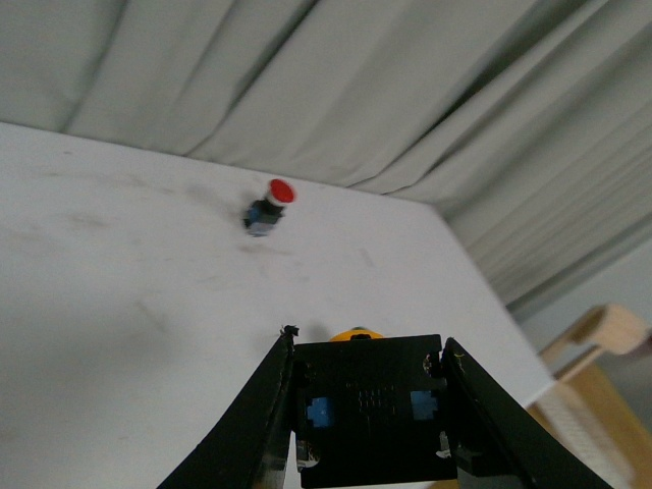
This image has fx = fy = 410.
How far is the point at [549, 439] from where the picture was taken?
6.7cm.

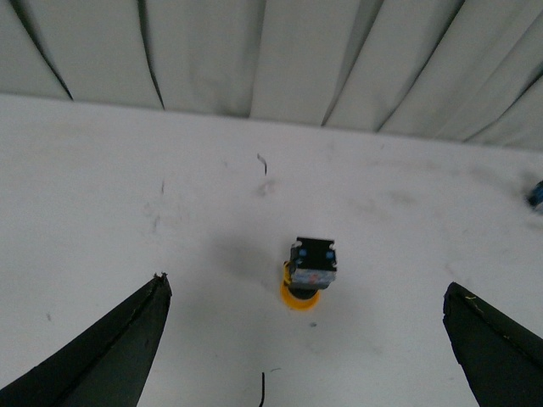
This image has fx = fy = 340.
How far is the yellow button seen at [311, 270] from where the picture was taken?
26.2cm.

